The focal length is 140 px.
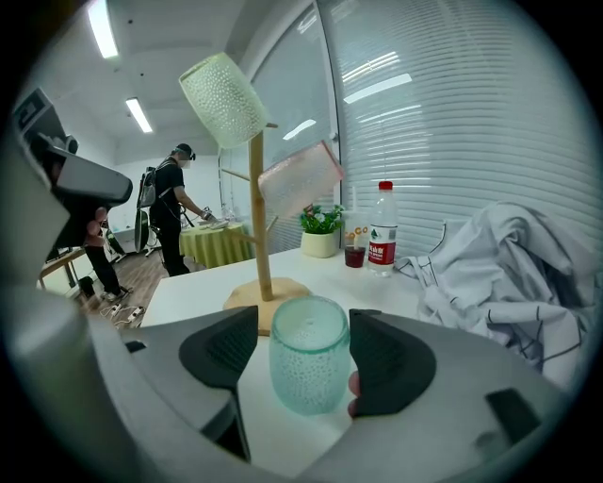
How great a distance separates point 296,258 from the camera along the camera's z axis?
47.1cm

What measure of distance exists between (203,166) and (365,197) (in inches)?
176.27

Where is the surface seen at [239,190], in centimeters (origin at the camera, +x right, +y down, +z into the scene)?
(-81.9, -61.8, 171.8)

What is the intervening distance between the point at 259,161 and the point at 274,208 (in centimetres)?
7.5

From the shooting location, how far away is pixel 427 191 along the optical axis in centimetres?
29.9

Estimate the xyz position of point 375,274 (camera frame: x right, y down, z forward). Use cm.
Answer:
(18.3, 9.5, 33.0)

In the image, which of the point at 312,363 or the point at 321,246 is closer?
the point at 312,363

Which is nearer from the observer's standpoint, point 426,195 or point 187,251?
point 426,195

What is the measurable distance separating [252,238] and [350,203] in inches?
16.06

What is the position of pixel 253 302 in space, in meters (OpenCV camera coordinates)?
(-0.086, 0.114, 0.230)

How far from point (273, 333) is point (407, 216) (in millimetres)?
445

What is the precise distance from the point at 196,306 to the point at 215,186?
14.274 feet

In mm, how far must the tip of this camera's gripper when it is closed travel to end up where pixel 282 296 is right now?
153

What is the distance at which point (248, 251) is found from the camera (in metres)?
1.71

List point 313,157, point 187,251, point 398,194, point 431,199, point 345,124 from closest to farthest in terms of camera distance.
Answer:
point 313,157, point 431,199, point 398,194, point 345,124, point 187,251

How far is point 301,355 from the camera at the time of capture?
68mm

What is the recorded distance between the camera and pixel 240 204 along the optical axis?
1.75m

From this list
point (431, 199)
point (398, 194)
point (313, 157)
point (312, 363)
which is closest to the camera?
point (312, 363)

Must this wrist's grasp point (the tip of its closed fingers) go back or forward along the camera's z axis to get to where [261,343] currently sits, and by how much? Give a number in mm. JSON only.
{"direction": "forward", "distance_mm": 56}

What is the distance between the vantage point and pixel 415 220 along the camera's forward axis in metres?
0.34

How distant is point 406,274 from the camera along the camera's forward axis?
0.31 meters

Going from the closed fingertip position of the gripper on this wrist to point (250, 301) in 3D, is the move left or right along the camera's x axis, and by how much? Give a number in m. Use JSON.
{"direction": "left", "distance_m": 0.086}

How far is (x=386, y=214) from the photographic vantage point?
0.964 ft

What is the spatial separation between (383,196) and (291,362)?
343mm

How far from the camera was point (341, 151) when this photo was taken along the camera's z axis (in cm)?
47.6

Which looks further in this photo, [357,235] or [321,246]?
[321,246]

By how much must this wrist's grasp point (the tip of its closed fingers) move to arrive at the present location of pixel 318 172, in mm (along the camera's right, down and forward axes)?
(26, -130, 51)
